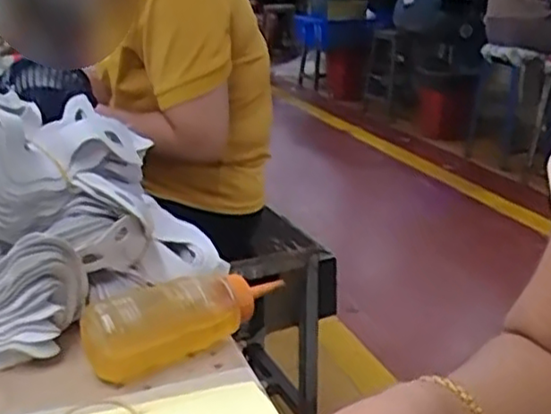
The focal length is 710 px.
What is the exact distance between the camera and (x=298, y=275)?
126.8 centimetres

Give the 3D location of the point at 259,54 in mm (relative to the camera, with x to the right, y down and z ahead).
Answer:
(-25, -244, 1134)

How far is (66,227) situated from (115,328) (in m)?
0.092

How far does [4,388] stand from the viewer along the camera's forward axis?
44.1cm

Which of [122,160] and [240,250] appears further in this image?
[240,250]

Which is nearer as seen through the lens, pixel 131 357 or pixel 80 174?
pixel 131 357

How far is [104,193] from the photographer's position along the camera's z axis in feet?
1.611

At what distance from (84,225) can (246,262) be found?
73.1 cm

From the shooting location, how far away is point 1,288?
44.6 centimetres

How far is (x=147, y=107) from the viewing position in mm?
1056

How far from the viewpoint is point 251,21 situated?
3.611ft

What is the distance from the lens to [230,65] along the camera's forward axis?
1.029 m

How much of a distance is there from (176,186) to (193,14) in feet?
0.808

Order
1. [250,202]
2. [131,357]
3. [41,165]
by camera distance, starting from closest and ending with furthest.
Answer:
[131,357], [41,165], [250,202]

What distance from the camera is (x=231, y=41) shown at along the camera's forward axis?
102.6 cm

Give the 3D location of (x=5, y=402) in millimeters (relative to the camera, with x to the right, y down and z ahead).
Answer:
(-163, 118, 427)

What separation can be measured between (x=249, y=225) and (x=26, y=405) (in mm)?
866

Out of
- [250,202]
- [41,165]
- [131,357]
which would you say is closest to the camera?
[131,357]

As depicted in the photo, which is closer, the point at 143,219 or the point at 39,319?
the point at 39,319

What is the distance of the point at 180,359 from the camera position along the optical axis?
47.1cm

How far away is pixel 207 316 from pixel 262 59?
0.734 meters

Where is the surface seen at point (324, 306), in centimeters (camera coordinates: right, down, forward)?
(9.2, 18.8, 135.0)

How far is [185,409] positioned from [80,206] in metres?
0.168
